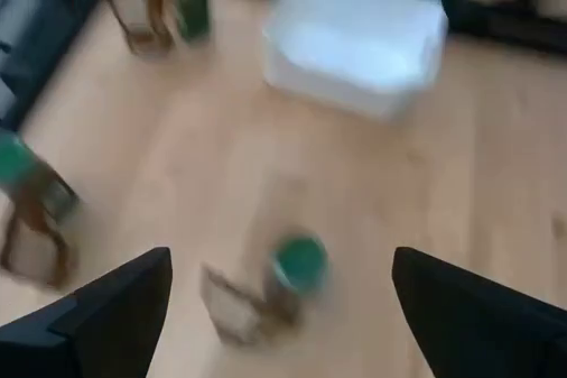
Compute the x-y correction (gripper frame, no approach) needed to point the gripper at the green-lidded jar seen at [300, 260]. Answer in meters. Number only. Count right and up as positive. [0.030, -0.077]
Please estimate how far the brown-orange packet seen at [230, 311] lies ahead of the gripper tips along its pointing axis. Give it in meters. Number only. 0.142
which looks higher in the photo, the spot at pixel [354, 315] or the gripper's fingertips The gripper's fingertips
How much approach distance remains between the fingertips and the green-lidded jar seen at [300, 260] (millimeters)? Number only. 148
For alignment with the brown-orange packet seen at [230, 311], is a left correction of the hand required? Yep
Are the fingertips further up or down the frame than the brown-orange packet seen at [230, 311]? Up
